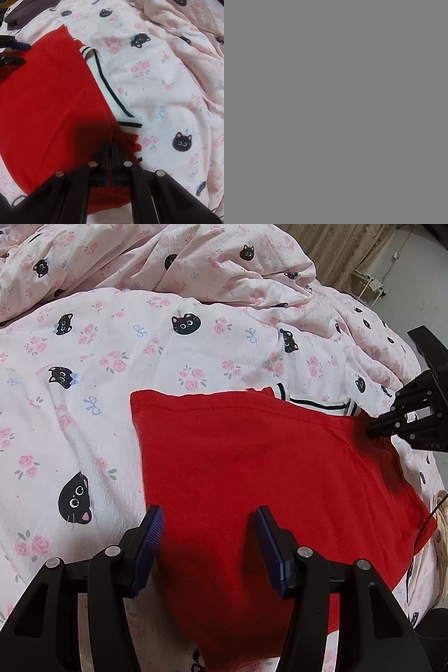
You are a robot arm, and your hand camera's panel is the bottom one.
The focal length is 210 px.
(1) How much distance lies between pixel <237, 570> and the red shirt at <257, 472>, point to point? Report lengths in metres.
Solution: 0.067 metres
(2) What's the camera depth reading for the red shirt at <257, 472>? Report lengths in metres.
Solution: 0.146 metres
(3) Am I right that pixel <175, 589> is closer to the camera than pixel <242, 342>, or not? (yes/no)
Solution: Yes
(4) How much distance separates the camera from pixel <216, 283>? Report lengths in metres.
Solution: 0.218 metres
(5) Distance of pixel <360, 348> from the lens? Report lengths in metres.
Solution: 0.384 metres
(6) depth from camera for pixel <375, 464>
Report lengths in metres.
Solution: 0.210 metres
(7) Estimate how far from the lens pixel <237, 570> is. Report lengths in metres.
Solution: 0.107 metres
